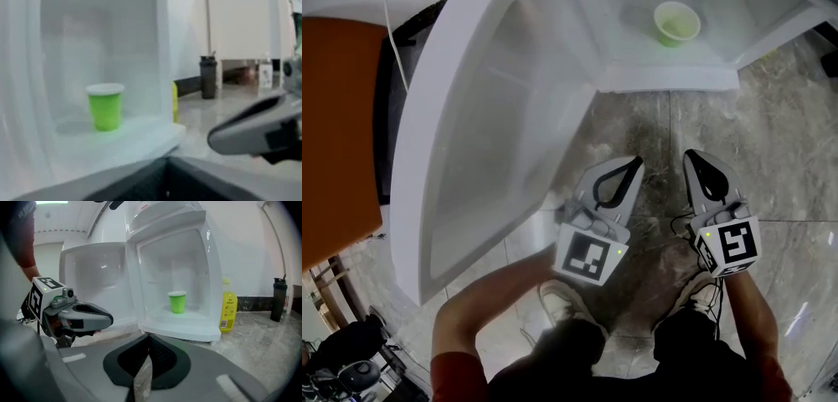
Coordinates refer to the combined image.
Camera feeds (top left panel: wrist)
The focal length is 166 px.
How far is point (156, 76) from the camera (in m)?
0.349
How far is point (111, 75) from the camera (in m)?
0.413
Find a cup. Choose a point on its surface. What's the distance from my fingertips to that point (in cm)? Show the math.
Where the fingertips would meet: pixel (173, 153), depth ≈ 11.0 cm
Cup: pixel (106, 107), depth ≈ 28.0 cm
Forward = object depth - fingertip depth = 28.0 - 11.0 = 17.0 cm
Right of the fingertips ≈ -10.4 cm
Down from the fingertips ≈ 0.0 cm
Straight-line distance = √(forward² + right² + down²) = √(17.0² + (-10.4)² + 0.0²) = 19.9 cm
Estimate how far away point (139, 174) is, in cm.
8.1
